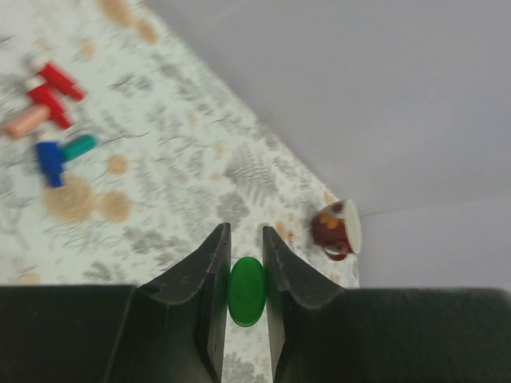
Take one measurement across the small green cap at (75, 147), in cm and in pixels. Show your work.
True size ≈ 2.7 cm
Edge pixels: (63, 154), (94, 138)
Size in the image = sqrt((94 - 63)^2 + (154 - 138)^2) = 35 px
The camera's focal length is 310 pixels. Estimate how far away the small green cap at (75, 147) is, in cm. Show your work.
Distance = focal length * true size / size in the image = 310 * 2.7 / 35 = 23.9 cm
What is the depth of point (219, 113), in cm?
43.9
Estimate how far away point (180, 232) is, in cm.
33.4
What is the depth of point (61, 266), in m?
0.225
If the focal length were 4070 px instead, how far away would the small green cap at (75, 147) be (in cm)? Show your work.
Distance = focal length * true size / size in the image = 4070 * 2.7 / 35 = 314.0 cm
